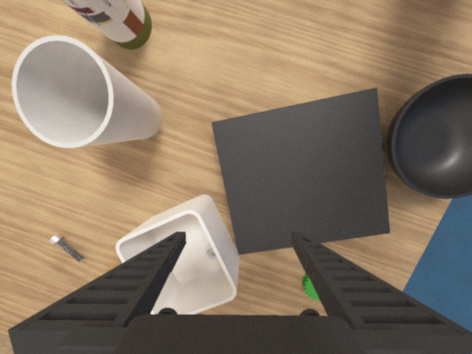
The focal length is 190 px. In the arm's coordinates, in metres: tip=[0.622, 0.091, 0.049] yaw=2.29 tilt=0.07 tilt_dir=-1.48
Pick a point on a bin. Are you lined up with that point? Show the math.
Bin: at (193, 268)
Where the gripper would land: (242, 202)
Error right in the image ~ -0.061 m
Error up in the image ~ -0.092 m
Image right, in the arm's axes = (cos(yaw), sin(yaw)) = (cos(2.29), sin(2.29)) = (-0.659, 0.752)
Image up, in the arm's axes = (-sin(yaw), cos(yaw)) = (-0.752, -0.659)
Move = error right * image right + error up * image up = -0.061 * (-0.659, 0.752) + (-0.092) * (-0.752, -0.659) = (0.109, 0.015) m
New position = tip + move = (0.622, 0.091) + (0.109, 0.015) = (0.731, 0.106) m
Length of the move = sqrt(0.109**2 + 0.015**2) = 0.110 m
Lined up (within 0.02 m)? 0.110 >= 0.02, so no
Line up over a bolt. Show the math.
Bolt: at (66, 247)
Where the gripper would land: (242, 202)
Error right in the image ~ -0.218 m
Error up in the image ~ -0.068 m
Image right, in the arm's axes = (cos(yaw), sin(yaw)) = (cos(2.29), sin(2.29)) = (-0.659, 0.752)
Image up, in the arm's axes = (-sin(yaw), cos(yaw)) = (-0.752, -0.659)
Move = error right * image right + error up * image up = -0.218 * (-0.659, 0.752) + (-0.068) * (-0.752, -0.659) = (0.195, -0.119) m
New position = tip + move = (0.622, 0.091) + (0.195, -0.119) = (0.817, -0.028) m
Length of the move = sqrt(0.195**2 + (-0.119)**2) = 0.228 m
Lined up before the move (within 0.02 m)? 0.228 >= 0.02, so no
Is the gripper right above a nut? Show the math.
Nut: at (209, 254)
Where the gripper would land: (242, 202)
Error right in the image ~ -0.039 m
Error up in the image ~ -0.070 m
Image right, in the arm's axes = (cos(yaw), sin(yaw)) = (cos(2.29), sin(2.29)) = (-0.659, 0.752)
Image up, in the arm's axes = (-sin(yaw), cos(yaw)) = (-0.752, -0.659)
Move = error right * image right + error up * image up = -0.039 * (-0.659, 0.752) + (-0.070) * (-0.752, -0.659) = (0.078, 0.017) m
New position = tip + move = (0.622, 0.091) + (0.078, 0.017) = (0.700, 0.108) m
Length of the move = sqrt(0.078**2 + 0.017**2) = 0.080 m
Lined up (within 0.02 m)? 0.080 >= 0.02, so no
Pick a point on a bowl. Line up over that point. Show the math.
Bowl: at (434, 139)
Where the gripper would land: (242, 202)
Error right in the image ~ 0.194 m
Error up in the image ~ 0.062 m
Image right, in the arm's axes = (cos(yaw), sin(yaw)) = (cos(2.29), sin(2.29)) = (-0.659, 0.752)
Image up, in the arm's axes = (-sin(yaw), cos(yaw)) = (-0.752, -0.659)
Move = error right * image right + error up * image up = 0.194 * (-0.659, 0.752) + 0.062 * (-0.752, -0.659) = (-0.174, 0.105) m
New position = tip + move = (0.622, 0.091) + (-0.174, 0.105) = (0.448, 0.196) m
Length of the move = sqrt((-0.174)**2 + 0.105**2) = 0.203 m
Lined up before the move (within 0.02 m)? 0.203 >= 0.02, so no
